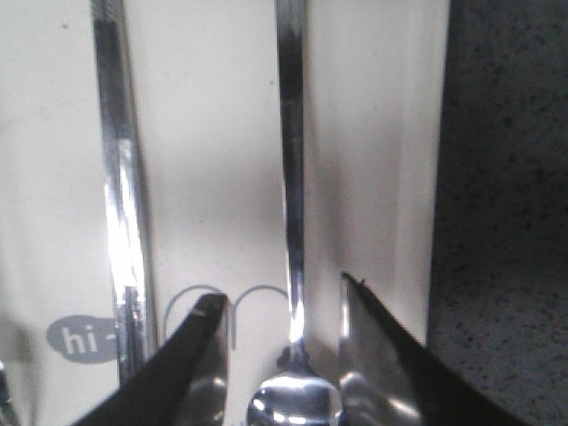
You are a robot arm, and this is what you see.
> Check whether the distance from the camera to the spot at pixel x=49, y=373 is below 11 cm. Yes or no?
no
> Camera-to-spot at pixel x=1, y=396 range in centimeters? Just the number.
17.8
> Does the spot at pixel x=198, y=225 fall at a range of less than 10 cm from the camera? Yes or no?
no
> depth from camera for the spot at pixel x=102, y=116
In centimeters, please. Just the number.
16.3
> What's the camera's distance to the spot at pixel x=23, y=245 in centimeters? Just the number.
17.7
